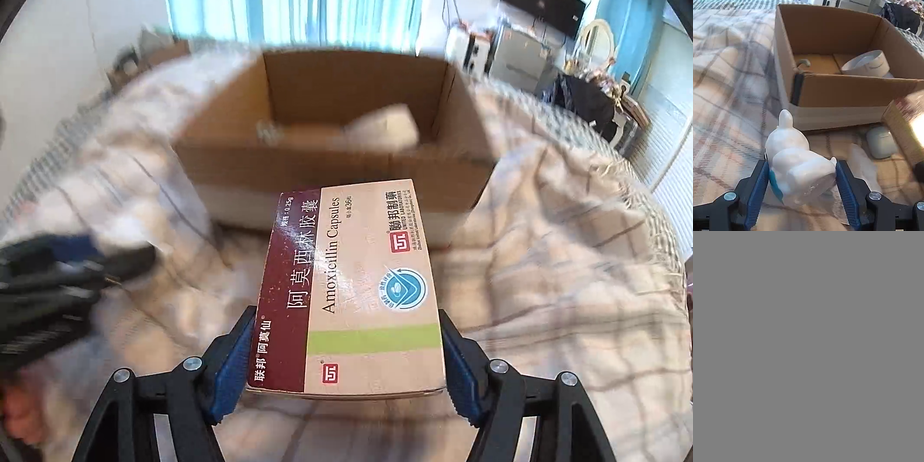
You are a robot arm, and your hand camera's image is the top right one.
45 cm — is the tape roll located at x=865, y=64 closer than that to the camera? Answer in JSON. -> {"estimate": true}
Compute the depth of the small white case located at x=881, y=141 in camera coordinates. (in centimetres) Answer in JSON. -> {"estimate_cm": 23.0}
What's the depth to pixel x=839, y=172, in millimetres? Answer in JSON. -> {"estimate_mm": 103}
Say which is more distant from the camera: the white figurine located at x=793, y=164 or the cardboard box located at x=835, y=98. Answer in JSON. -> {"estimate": "cardboard box"}
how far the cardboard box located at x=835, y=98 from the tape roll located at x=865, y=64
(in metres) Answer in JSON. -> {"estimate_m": 0.120}
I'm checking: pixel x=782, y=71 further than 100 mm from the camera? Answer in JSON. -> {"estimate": true}
